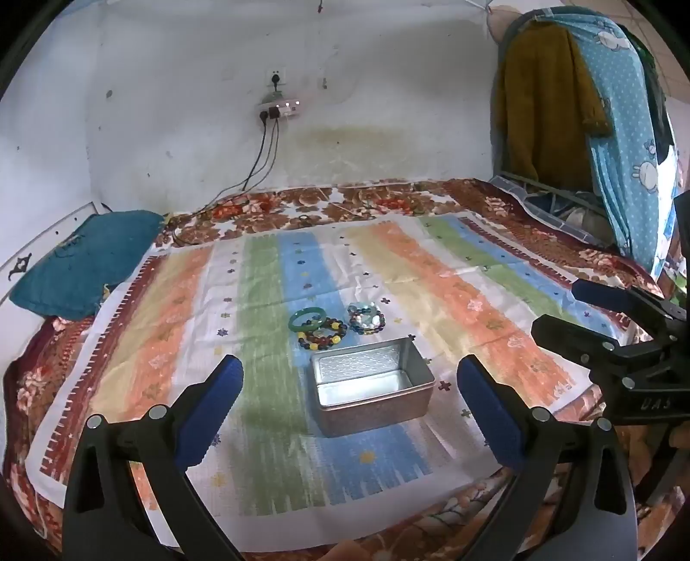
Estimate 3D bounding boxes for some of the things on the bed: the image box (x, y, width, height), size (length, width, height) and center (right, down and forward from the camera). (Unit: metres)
- silver metal box: [310, 337, 125, 100], [0.149, 0.104, 0.065], [0.034, 0.136, 0.322] m

